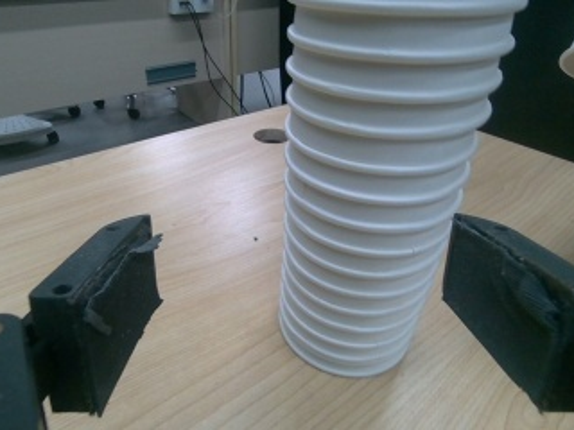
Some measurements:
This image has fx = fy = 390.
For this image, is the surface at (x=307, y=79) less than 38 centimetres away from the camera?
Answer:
yes
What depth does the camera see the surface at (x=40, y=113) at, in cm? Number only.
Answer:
202.1
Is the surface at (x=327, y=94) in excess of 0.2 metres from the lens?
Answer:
no
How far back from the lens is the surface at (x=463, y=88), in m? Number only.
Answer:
0.144
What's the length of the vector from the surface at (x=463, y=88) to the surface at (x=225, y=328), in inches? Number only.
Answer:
7.7
